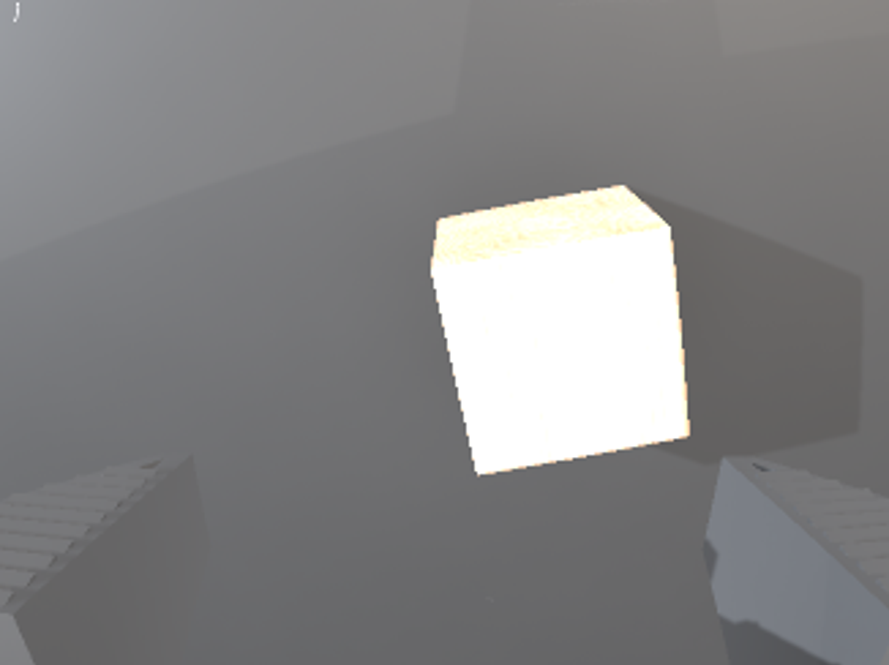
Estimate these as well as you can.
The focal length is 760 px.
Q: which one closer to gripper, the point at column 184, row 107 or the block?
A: block
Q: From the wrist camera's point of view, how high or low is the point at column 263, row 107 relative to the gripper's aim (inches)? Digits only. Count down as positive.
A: -1.6
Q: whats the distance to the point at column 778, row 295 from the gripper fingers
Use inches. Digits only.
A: 7.3
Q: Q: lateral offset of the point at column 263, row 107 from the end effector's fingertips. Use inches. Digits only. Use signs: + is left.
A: +2.4
